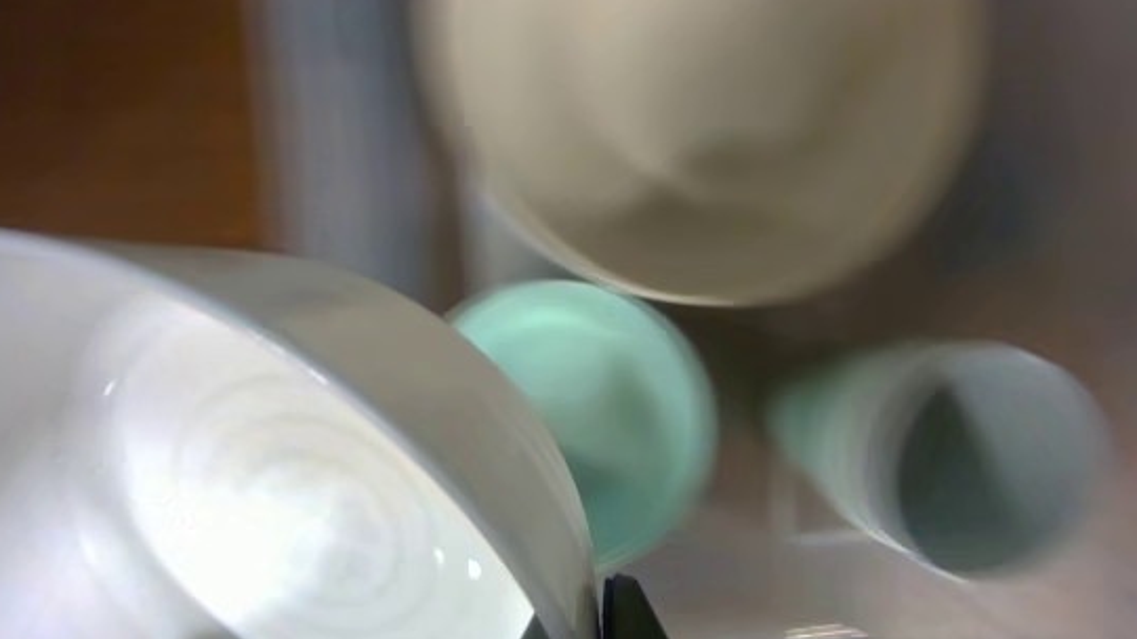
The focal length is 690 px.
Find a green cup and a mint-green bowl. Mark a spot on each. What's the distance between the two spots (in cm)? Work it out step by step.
Green cup: at (942, 436), depth ~ 27.7 cm
Mint-green bowl: at (591, 352), depth ~ 31.2 cm
Difference in the image plane ~ 14.8 cm
Depth difference = 31.2 - 27.7 = 3.5 cm
Distance = sqrt(difference in the image plane**2 + depth difference**2) = sqrt(14.8**2 + 3.5**2) = 15.2 cm
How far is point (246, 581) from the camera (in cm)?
12.7
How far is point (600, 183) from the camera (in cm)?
29.8
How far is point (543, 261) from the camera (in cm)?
32.0
